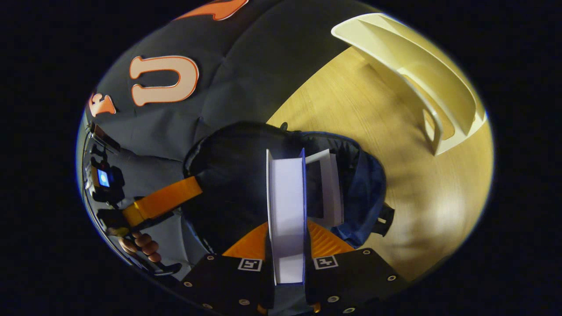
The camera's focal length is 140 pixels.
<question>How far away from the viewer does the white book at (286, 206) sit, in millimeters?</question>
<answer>119 mm</answer>
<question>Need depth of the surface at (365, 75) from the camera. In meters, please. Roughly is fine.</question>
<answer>0.26 m</answer>
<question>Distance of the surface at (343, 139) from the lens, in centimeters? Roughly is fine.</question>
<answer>28 cm</answer>
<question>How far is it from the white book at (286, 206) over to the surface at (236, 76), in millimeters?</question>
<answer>478 mm</answer>
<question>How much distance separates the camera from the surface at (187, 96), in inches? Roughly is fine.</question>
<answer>15 in</answer>
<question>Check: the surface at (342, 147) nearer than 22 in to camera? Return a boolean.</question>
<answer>true</answer>
